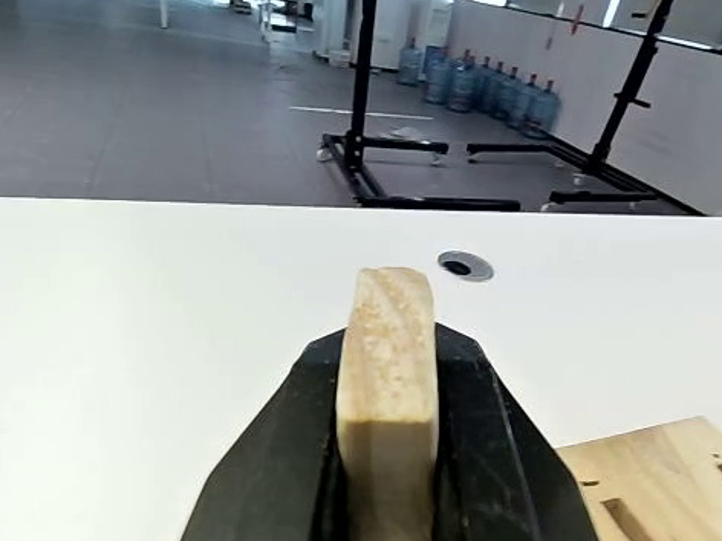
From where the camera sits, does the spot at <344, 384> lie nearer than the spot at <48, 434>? yes
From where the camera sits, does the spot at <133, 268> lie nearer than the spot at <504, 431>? no
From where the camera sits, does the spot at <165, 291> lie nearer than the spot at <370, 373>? no
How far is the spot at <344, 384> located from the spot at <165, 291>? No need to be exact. 338 mm
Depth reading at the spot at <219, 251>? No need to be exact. 426 mm
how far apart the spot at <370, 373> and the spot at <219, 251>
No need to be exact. 384 mm
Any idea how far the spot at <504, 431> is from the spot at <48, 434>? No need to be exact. 272 mm
